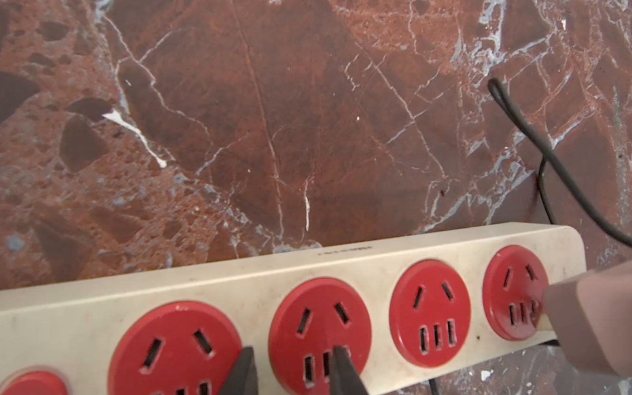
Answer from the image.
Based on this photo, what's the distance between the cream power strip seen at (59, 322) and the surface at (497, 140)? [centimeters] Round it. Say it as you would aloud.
twenty-one centimetres
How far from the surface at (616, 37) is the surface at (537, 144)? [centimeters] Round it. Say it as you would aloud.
eleven centimetres
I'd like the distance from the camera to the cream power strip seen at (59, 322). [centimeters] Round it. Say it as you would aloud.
eight centimetres
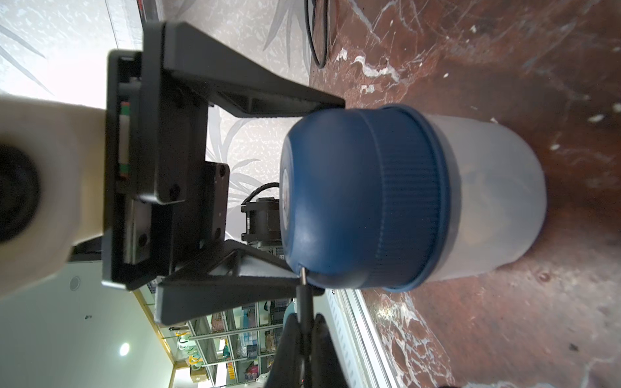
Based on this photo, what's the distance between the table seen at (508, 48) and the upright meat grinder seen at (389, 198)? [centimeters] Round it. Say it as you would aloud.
eleven centimetres
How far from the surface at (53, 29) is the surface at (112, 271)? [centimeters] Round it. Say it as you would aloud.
sixty-seven centimetres
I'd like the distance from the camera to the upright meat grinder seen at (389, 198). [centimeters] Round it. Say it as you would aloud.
eight centimetres
